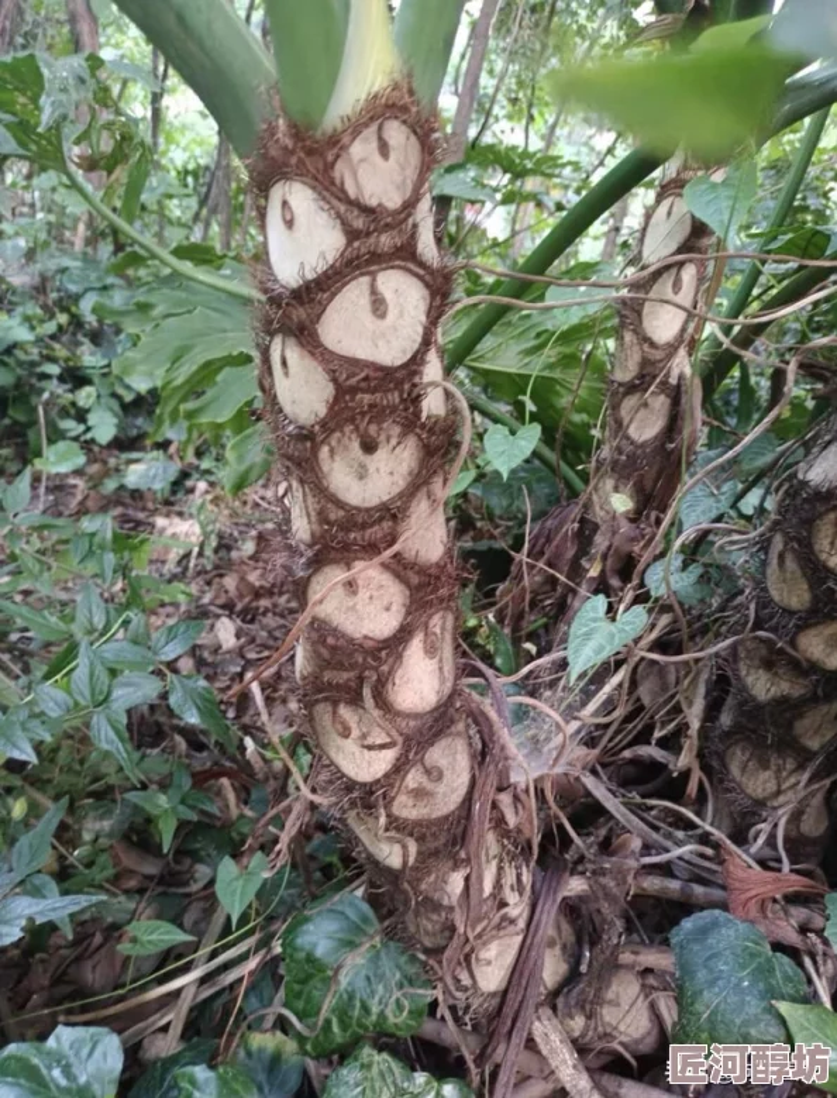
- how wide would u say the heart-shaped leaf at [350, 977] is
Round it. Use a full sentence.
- The heart-shaped leaf at [350, 977] measures 9 cm across.
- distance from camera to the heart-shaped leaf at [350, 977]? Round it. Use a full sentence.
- The heart-shaped leaf at [350, 977] lies at roughly 55 cm from the camera.
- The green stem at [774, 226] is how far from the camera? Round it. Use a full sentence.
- Along the camera's viewing axis, the green stem at [774, 226] is 74 cm out.
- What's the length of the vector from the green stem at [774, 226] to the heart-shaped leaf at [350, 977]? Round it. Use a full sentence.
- Going straight from the green stem at [774, 226] to the heart-shaped leaf at [350, 977] covers 60 cm.
